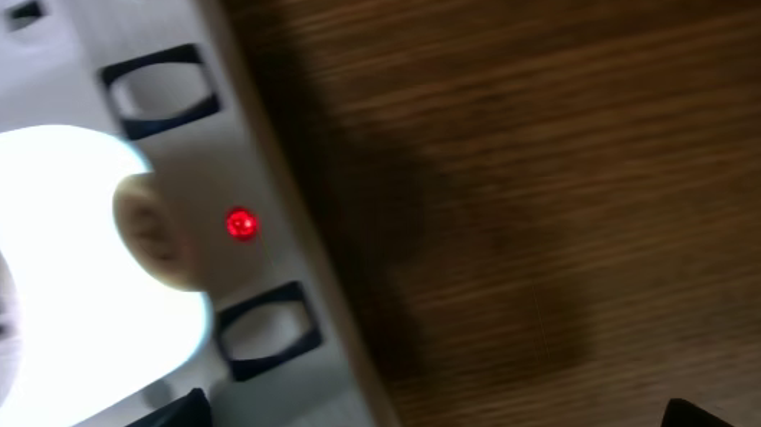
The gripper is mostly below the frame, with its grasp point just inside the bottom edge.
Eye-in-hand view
Q: Is the red light seen at column 240, row 220 beyond where the jaws end up after a 0.9 centimeters advance along their pointing direction?
A: Yes
Q: Before grasping the red light seen at column 240, row 220, what lateral and vertical alignment move is needed? Round it.
A: 4 centimeters left, then 4 centimeters up
